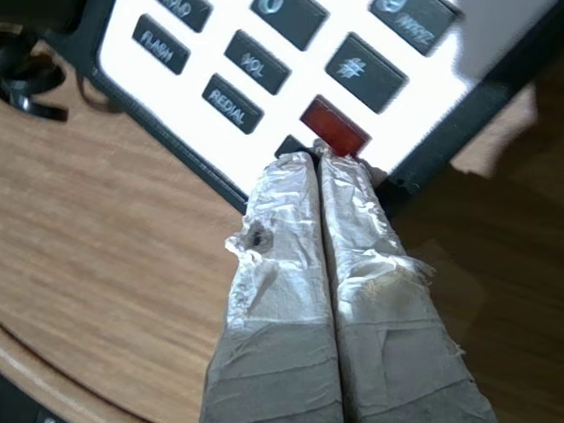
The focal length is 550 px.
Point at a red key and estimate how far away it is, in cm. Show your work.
Location: (334, 127)
Opposite edges: (307, 108), (360, 151)
Size in pixels = √((360 - 307)² + (151 - 108)²) = 68 px
Physical size ≈ 1.5 cm
Depth = focal length × physical size / size in pixels = 550 × 1.5 / 68 = 12.1 cm
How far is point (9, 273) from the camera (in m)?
0.231
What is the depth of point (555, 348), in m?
0.150
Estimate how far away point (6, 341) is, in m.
0.246
